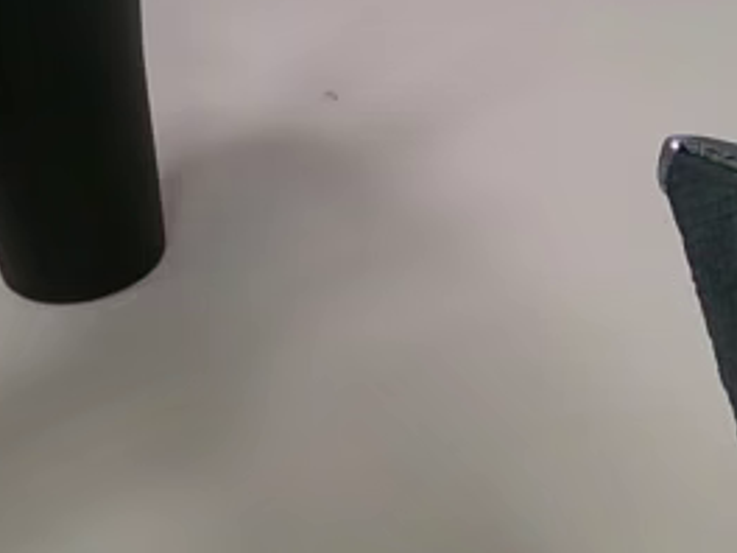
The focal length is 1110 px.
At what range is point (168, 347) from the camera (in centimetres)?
31.9

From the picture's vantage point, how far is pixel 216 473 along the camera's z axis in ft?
0.89

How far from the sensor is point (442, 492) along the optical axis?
0.863 feet

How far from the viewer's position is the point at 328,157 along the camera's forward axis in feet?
1.36

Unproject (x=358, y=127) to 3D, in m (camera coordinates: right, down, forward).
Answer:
(-0.004, -0.058, 0.432)

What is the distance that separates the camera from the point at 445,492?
263 mm

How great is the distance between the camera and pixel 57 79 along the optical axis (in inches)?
11.70

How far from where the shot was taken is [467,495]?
0.26 meters

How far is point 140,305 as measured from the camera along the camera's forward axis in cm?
33.9
